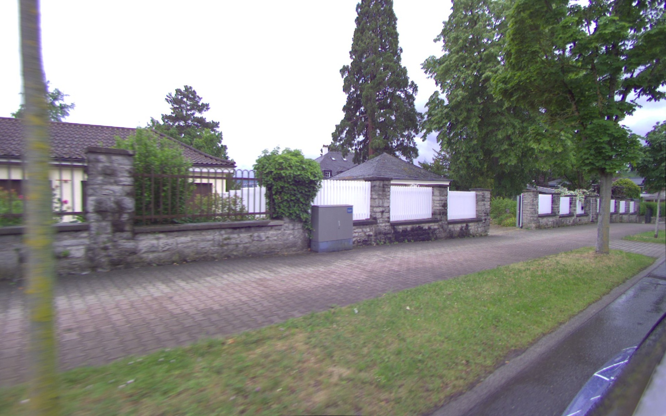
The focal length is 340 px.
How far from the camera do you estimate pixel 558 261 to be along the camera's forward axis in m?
7.90

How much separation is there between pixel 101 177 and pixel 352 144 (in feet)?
109

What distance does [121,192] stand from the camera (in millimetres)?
5830

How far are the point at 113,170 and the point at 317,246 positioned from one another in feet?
14.5

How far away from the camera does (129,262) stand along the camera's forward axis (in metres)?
5.90

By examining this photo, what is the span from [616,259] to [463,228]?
4995 mm

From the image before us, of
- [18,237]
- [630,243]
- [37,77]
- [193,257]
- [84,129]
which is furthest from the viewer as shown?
[84,129]

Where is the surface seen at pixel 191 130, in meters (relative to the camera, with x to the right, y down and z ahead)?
(-18.43, -9.47, 46.36)

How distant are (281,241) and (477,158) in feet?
90.8

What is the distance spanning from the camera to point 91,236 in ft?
18.3

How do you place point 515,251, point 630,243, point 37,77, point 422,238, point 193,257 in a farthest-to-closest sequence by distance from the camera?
point 630,243 → point 422,238 → point 515,251 → point 193,257 → point 37,77

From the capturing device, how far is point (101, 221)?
5.66 m

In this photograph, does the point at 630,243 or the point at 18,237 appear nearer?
the point at 18,237

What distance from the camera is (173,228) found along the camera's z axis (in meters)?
6.31

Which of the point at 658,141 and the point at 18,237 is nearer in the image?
the point at 18,237

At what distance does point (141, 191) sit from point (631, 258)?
457 inches

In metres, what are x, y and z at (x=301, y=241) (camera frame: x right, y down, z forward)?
(-0.63, 0.87, 8.24)

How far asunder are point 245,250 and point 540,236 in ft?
41.5

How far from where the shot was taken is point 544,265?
752 centimetres

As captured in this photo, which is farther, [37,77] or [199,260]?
[199,260]

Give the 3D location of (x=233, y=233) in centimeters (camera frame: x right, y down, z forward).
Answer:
(-197, 58, 713)

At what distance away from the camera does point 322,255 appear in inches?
302

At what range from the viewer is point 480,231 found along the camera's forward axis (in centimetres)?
1403
